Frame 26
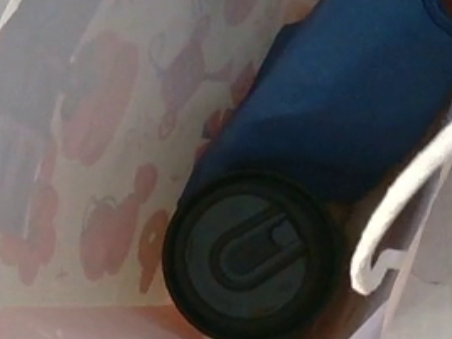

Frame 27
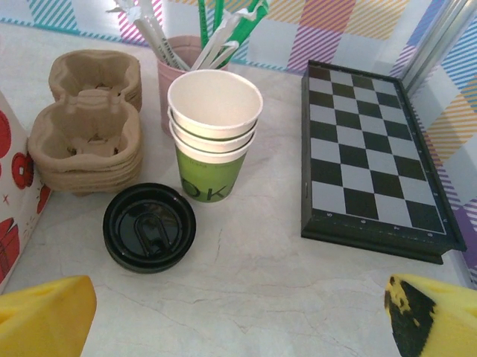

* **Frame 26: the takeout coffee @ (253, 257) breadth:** 8.6 cm.
